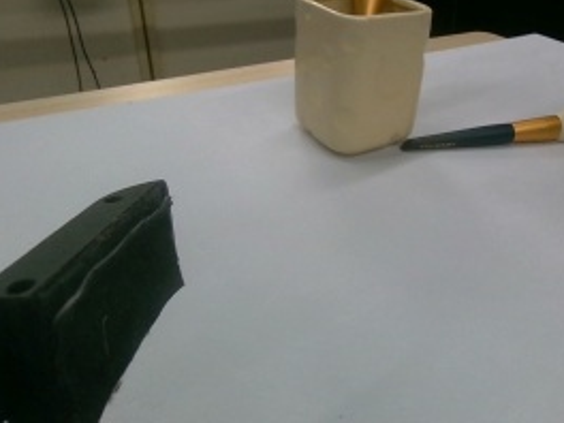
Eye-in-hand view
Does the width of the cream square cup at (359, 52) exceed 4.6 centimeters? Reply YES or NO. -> YES
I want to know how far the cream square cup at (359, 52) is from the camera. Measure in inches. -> 12.2 inches
